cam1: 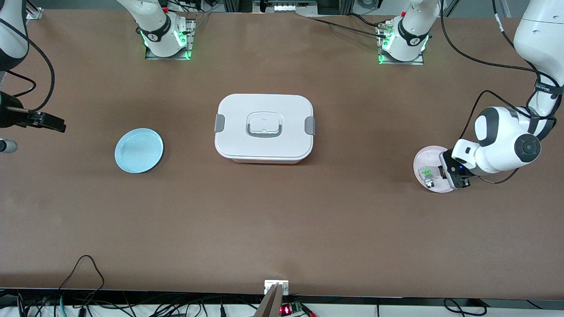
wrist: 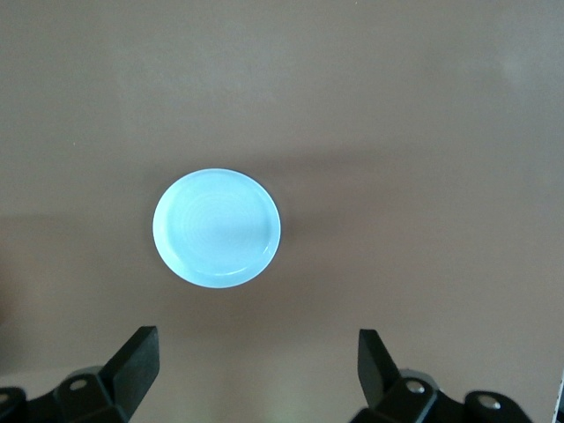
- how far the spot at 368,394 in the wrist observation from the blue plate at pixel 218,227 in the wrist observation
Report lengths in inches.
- 16.1 inches
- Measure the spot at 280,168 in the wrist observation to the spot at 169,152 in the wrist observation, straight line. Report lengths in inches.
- 6.3 inches
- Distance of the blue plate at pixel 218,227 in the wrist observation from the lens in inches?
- 20.3 inches
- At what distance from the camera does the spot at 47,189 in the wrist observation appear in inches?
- 18.7 inches
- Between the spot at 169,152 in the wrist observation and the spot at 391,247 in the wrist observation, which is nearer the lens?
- the spot at 169,152 in the wrist observation
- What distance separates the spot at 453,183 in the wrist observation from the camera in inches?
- 21.2 inches
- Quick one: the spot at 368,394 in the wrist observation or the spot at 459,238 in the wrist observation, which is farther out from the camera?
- the spot at 459,238 in the wrist observation
